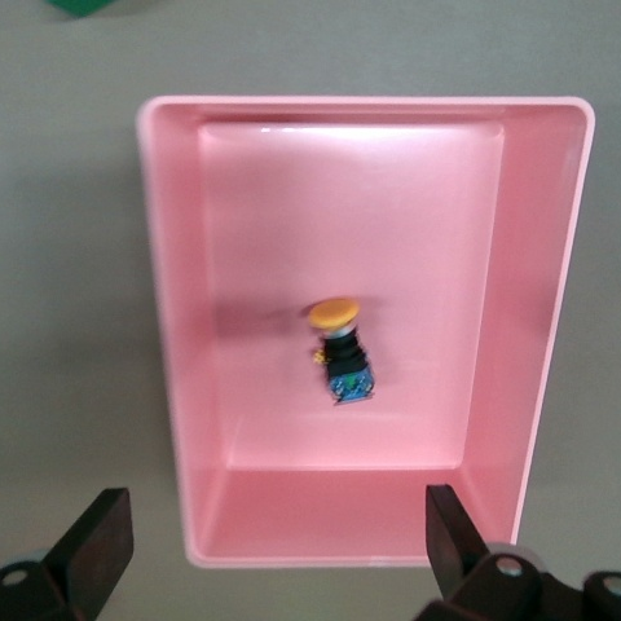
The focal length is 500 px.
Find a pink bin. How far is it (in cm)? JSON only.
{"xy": [428, 210], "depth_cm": 37.9}
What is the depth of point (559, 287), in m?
0.296
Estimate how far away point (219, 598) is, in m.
0.524
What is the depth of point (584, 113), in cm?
26.4
